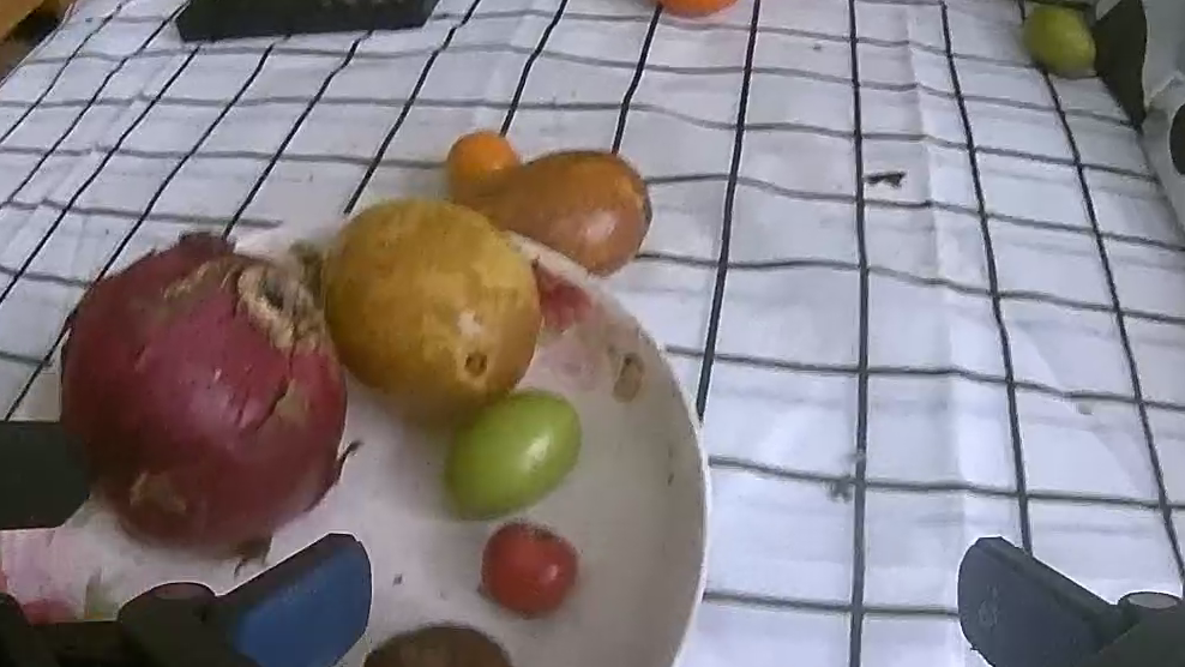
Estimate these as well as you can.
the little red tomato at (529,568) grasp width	0.023 m
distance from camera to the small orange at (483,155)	0.301 m
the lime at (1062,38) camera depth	0.369 m
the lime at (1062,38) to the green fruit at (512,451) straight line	0.312 m
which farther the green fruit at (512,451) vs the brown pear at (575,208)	the brown pear
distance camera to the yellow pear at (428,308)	0.212 m
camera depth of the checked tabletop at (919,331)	0.273 m
